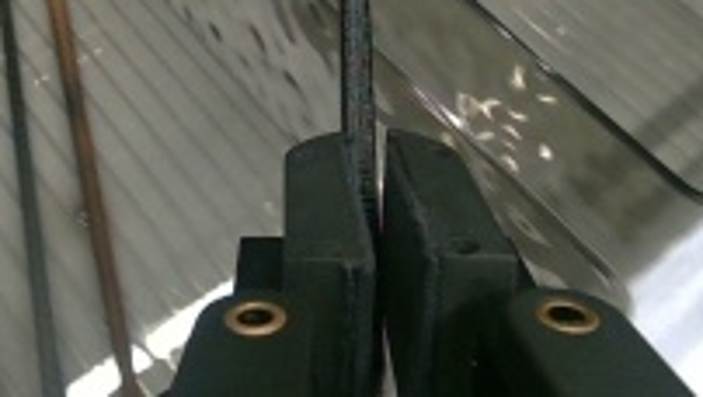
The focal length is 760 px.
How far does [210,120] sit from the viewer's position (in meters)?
0.269

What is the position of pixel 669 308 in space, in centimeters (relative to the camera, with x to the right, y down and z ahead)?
(10.7, 3.6, 26.6)

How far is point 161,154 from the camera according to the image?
0.853 ft

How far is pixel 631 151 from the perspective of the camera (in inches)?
7.80

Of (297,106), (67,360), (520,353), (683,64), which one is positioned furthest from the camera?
(683,64)

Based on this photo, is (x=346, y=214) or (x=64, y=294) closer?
(x=346, y=214)

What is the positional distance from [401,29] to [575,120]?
0.068 meters

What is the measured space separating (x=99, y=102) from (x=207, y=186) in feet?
0.172

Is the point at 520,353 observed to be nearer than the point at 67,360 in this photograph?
Yes

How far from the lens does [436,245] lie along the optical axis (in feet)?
0.266

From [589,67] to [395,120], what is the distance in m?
0.132

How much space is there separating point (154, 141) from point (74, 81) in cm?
3.8

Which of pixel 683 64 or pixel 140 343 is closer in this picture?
pixel 140 343

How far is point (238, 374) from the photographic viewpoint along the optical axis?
64 mm

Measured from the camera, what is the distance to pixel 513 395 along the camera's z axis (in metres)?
0.071

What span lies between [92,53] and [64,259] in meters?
0.083

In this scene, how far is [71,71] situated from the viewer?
0.876 ft

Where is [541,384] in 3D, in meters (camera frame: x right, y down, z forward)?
(0.016, 0.016, 0.066)

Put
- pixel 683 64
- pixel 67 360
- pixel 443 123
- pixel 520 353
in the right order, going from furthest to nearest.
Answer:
pixel 683 64, pixel 67 360, pixel 443 123, pixel 520 353

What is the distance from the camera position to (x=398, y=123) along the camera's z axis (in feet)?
0.697

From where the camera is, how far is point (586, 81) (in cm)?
30.7

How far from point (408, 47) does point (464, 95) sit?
0.025m

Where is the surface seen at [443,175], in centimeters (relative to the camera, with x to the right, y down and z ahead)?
(1.1, -0.3, 9.6)
